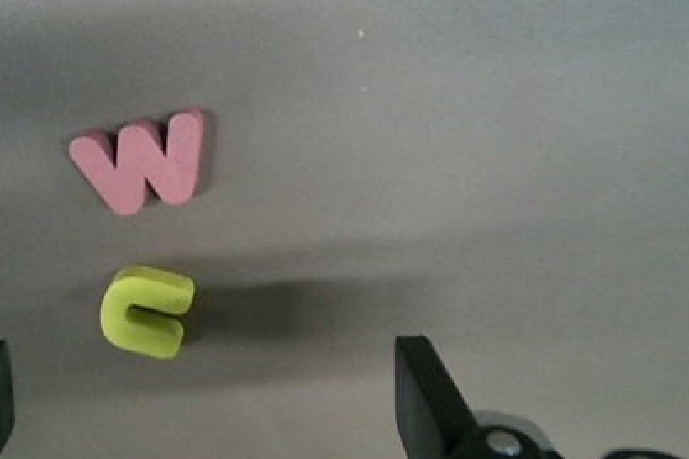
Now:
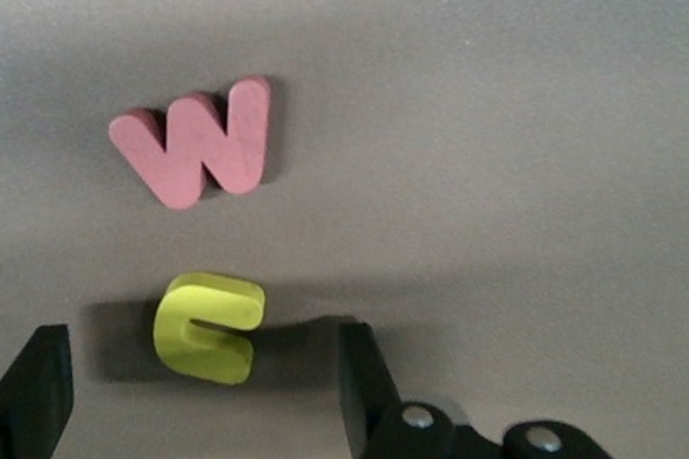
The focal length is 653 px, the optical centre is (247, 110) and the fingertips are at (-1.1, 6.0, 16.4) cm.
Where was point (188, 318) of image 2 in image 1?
[129, 304]
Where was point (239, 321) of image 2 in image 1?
[172, 308]
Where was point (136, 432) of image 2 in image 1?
[83, 396]
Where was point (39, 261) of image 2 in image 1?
[5, 251]
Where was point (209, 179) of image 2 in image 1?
[150, 191]
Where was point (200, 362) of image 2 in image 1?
[138, 340]
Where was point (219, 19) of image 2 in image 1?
[171, 38]
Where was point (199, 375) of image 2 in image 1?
[136, 350]
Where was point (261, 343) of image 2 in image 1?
[190, 322]
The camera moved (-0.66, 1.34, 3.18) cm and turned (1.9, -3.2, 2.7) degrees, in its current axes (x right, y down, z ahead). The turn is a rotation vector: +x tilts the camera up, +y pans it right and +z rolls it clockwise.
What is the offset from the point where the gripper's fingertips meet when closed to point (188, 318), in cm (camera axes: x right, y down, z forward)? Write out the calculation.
In image 1: (129, 304)
Lens distortion: small
Corrected for the turn = (129, 304) rotated by (-1.9, 3.2, -2.7) degrees = (175, 331)
Shift in x = 175 − 188 = -13 px
Pixels from centre = 175 − 247 = -72 px
Depth = (focal length × move right − pixels from centre × move ahead) / shift = (653 × (-0.66) − (-72) × 3.18) / (-13) = (-430.98 − (-228.96)) / (-13) = -202.02 / (-13) = 15.5 cm
Right of the camera = (x − centre x) × depth / focal length = (188 − 247) × 15.5 / 653 = -1.4 cm
Down from the camera = (y − centre y) × depth / focal length = (318 − 110) × 15.5 / 653 = 4.9 cm
From the fingertips = (right, down, depth) − fingertips = (-1.4, 4.9, 15.5) − (-1.1, 6.0, 16.4) = (-0.3, -1.1, -0.9) cm
Between the fingers? maybe
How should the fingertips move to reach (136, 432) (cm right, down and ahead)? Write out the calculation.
In image 1: (83, 396)
Lens distortion: small
Corrected for the turn = (83, 396) rotated by (-1.9, 3.2, -2.7) degrees = (133, 425)
Shift in y = 425 − 432 = -7 px, too small to triangulate
Estimated depth ≈ 16.7 cm
Right of the camera = (x − centre x) × depth / focal length = (136 − 247) × 16.7 / 653 = -2.8 cm
Down from the camera = (y − centre y) × depth / focal length = (432 − 110) × 16.7 / 653 = 8.2 cm
From the fingertips = (right, down, depth) − fingertips = (-2.8, 8.2, 16.7) − (-1.1, 6.0, 16.4) = (-1.7, 2.2, 0.3) cm
Between the fingers? no
